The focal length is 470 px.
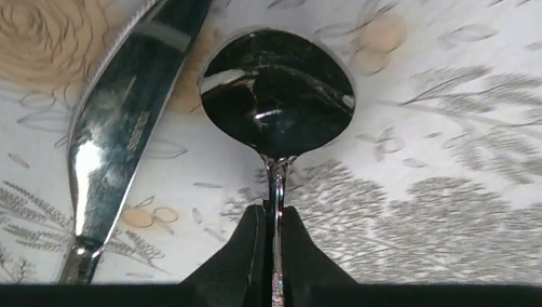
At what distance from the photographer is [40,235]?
0.179 m

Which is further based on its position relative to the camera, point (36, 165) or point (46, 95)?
point (36, 165)

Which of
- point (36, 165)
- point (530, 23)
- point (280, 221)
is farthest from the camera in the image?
point (36, 165)

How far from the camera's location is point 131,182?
154 mm

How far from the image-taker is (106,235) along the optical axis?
173 millimetres

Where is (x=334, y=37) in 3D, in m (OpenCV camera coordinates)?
(0.016, -0.029, 0.114)

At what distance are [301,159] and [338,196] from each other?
0.068 feet

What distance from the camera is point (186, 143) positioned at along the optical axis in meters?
0.141

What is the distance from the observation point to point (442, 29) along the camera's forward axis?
0.110m

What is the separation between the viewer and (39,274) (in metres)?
0.198

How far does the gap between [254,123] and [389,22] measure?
4.1cm

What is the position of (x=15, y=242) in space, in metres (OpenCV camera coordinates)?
(-0.100, 0.035, 0.183)

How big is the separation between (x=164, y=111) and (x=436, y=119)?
0.252 feet

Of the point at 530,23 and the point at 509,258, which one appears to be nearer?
the point at 530,23

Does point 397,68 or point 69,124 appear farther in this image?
point 69,124

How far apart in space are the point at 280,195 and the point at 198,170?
0.094ft

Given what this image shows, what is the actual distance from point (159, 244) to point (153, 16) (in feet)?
0.314

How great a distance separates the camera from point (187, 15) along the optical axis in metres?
0.111

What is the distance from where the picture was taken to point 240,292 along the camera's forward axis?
7.8 centimetres

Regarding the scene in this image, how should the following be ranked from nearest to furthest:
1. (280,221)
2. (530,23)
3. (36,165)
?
(530,23) → (280,221) → (36,165)

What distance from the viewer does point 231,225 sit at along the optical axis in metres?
0.168

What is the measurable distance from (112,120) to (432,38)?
89 mm

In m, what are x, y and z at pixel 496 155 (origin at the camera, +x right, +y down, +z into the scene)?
(0.067, 0.000, 0.136)
